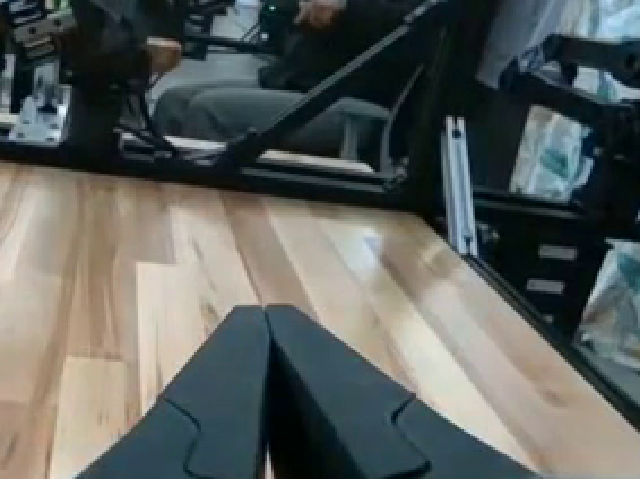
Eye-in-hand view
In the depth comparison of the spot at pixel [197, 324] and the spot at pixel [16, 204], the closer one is the spot at pixel [197, 324].
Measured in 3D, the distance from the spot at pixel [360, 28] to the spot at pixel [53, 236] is 159 centimetres.
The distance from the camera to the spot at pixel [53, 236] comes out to 56 centimetres.
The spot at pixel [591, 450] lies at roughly 47 centimetres from the camera.
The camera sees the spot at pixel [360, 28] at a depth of 201 centimetres.
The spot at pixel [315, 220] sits 74 centimetres from the camera.
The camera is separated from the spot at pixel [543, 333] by 61 centimetres.
